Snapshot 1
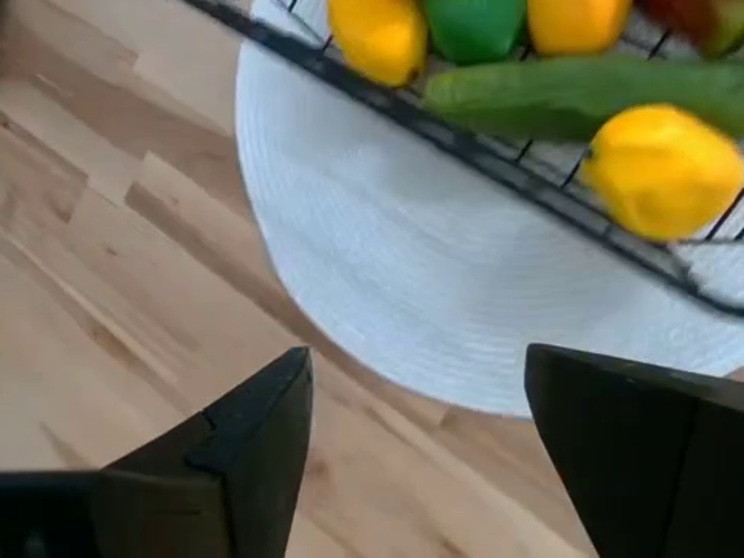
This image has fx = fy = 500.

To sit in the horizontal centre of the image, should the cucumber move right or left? left
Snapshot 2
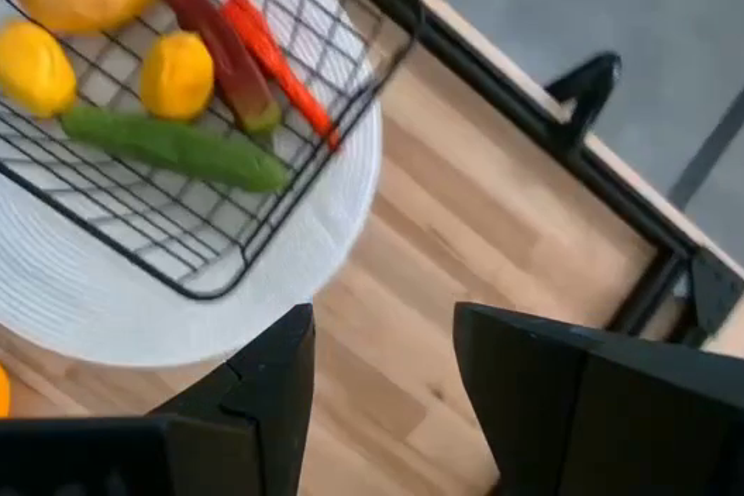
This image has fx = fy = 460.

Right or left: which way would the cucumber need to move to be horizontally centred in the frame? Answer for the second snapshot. right
